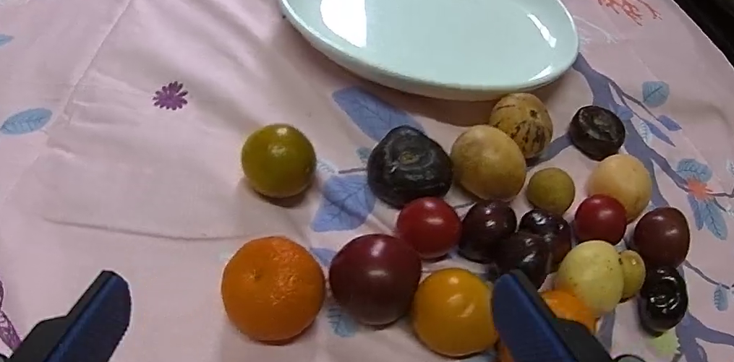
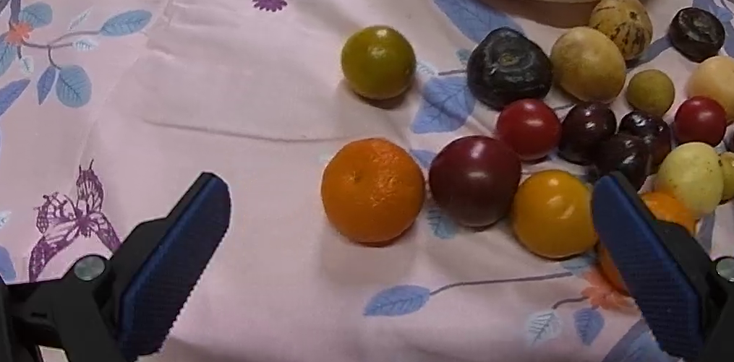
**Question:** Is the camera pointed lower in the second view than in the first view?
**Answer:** Yes

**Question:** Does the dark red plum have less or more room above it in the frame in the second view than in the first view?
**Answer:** Less

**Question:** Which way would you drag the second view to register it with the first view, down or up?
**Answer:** Down

